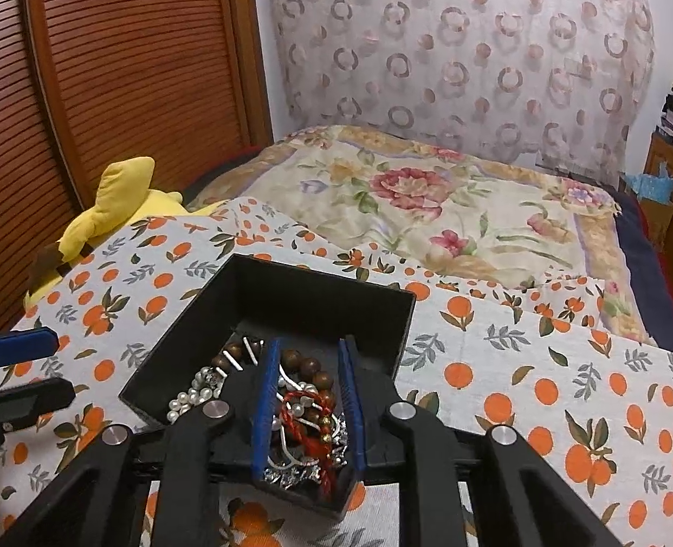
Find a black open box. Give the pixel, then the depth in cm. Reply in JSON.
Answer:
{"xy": [300, 305], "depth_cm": 22.5}

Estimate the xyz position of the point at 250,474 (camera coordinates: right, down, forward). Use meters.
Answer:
(-0.019, 0.046, 0.064)

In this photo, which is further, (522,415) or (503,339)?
(503,339)

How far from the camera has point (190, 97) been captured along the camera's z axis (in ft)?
2.946

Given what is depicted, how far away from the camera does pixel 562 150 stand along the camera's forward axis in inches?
59.92

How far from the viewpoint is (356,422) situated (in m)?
0.079

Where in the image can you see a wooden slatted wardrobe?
[40, 61]

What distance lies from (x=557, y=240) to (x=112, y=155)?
1233 millimetres

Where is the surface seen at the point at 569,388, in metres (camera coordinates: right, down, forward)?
(0.174, 0.085, 0.191)

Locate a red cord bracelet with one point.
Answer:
(305,408)

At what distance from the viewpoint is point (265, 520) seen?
146mm

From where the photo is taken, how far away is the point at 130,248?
34.1cm

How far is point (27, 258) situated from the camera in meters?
0.556

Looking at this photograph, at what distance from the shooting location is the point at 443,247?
2.511 ft

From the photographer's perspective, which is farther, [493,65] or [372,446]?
[493,65]

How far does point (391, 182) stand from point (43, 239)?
103.7 cm

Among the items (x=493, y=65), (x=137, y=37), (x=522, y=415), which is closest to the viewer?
(x=522, y=415)

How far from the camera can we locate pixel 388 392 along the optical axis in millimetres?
91

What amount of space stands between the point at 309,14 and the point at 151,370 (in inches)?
85.39

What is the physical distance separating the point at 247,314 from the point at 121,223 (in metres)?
0.451
